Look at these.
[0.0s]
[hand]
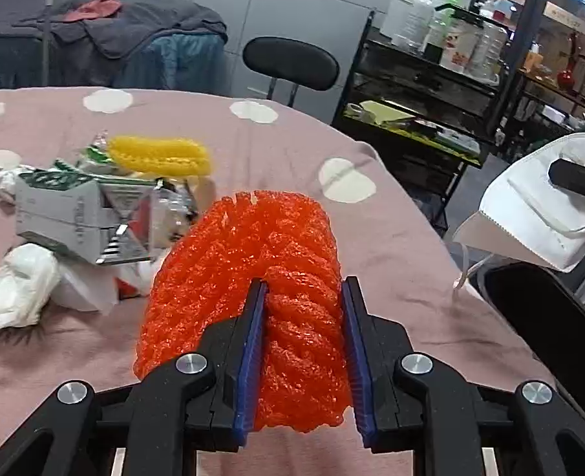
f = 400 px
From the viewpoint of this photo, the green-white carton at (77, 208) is 18.8 cm away.
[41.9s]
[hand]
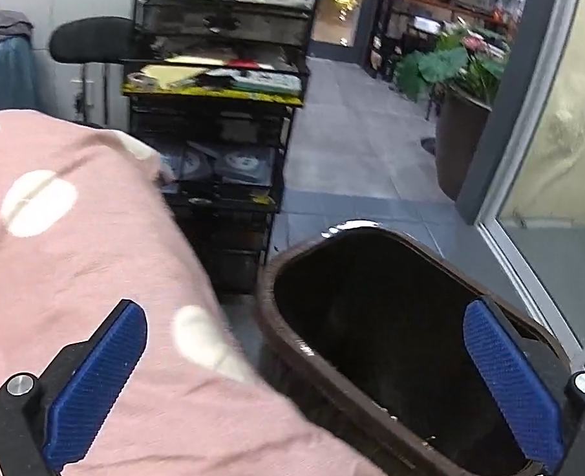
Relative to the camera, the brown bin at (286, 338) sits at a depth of 29.9 cm.
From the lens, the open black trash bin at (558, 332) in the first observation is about 49.7 cm away.
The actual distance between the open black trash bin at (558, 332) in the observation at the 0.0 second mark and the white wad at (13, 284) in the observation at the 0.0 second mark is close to 65.4 cm.
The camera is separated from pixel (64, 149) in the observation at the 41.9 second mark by 33.4 cm.
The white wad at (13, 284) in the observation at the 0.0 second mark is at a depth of 18.7 cm.
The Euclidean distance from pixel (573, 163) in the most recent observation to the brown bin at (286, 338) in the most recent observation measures 179.0 cm.
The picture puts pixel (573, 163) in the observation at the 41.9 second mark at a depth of 147.2 cm.
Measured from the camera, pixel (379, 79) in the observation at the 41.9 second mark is 383.5 cm away.
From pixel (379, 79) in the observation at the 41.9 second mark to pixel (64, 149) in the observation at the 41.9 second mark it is 399.2 cm.
